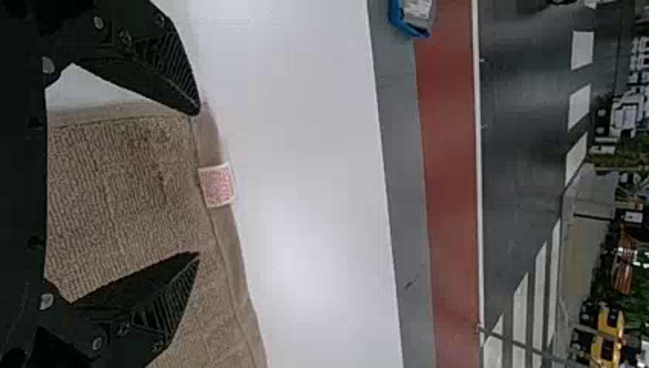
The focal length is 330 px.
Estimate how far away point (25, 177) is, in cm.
9.4
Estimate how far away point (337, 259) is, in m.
0.324
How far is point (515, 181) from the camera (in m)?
3.427
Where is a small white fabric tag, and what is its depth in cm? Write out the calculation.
Pixel: (216, 184)
Edges: (213, 166), (221, 206)
Size in the image = sqrt((221 - 213)^2 + (206 - 166)^2) = 41 px
Actual size ≈ 2.6 cm
Depth = focal length * actual size / size in the image = 330 * 2.6 / 41 = 20.9 cm
